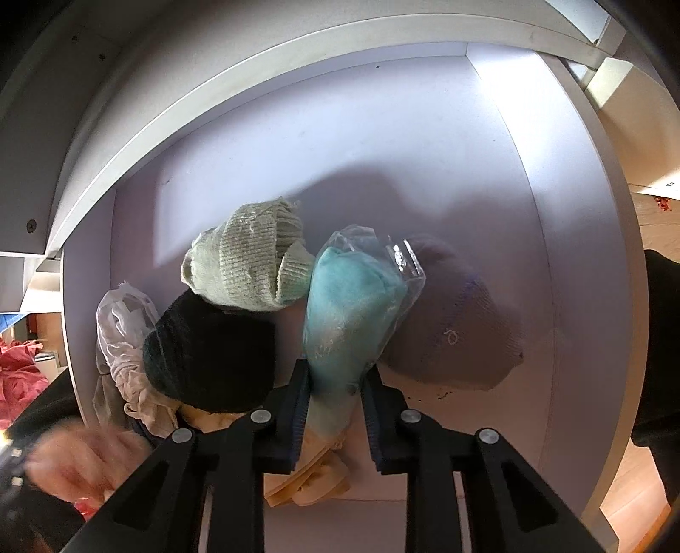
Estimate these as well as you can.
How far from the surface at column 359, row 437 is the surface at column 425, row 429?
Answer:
9.6 cm.
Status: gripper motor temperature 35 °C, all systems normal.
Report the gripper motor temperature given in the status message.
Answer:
35 °C
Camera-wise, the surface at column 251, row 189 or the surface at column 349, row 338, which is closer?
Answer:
The surface at column 349, row 338.
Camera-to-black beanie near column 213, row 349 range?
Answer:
13.9 cm.
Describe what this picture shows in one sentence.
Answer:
A black two-jaw gripper holds a light teal item in a clear plastic bag over a white drawer containing several folded or bundled fabric items.
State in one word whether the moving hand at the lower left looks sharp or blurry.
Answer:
Blurry
